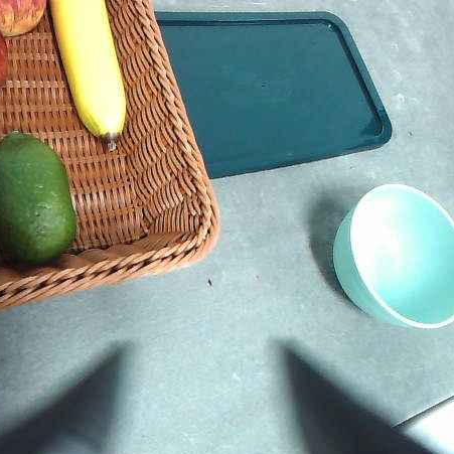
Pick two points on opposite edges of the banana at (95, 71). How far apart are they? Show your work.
Physical size ≈ 3.8 cm
Opposite edges: (68, 78), (119, 66)
Size in pixels = √((119 - 68)² + (78 - 66)²) = 52 px
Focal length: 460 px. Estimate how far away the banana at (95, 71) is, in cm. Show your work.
Distance = focal length · physical size / size in pixels = 460 · 3.8 / 52 = 33.6 cm
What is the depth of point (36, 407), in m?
0.29
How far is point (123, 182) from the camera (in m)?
0.35
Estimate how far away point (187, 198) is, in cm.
31.4
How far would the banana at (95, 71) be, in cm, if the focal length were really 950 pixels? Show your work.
Distance = focal length · physical size / size in pixels = 950 · 3.8 / 52 = 69.4 cm
